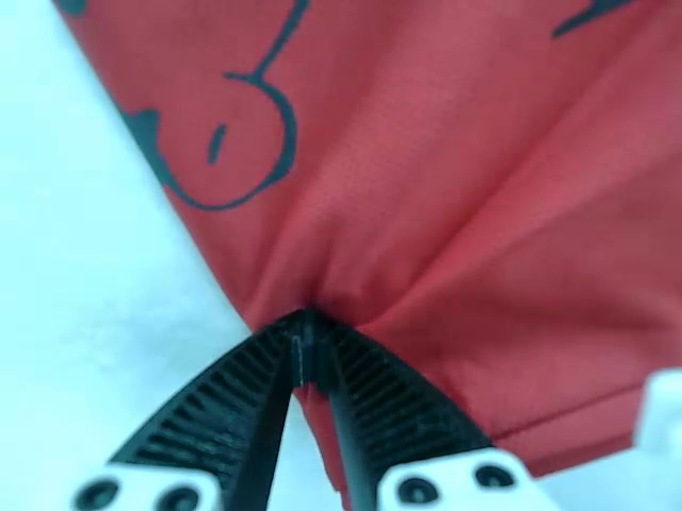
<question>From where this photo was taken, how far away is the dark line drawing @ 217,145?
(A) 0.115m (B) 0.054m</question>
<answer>A</answer>
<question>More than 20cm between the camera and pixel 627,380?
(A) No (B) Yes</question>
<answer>A</answer>
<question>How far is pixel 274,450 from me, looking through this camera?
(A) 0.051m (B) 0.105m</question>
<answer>B</answer>
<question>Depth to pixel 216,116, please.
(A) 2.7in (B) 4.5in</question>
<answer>B</answer>
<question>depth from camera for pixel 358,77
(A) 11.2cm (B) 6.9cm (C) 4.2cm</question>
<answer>A</answer>
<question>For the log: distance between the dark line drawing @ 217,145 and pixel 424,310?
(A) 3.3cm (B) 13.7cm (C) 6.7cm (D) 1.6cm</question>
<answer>C</answer>
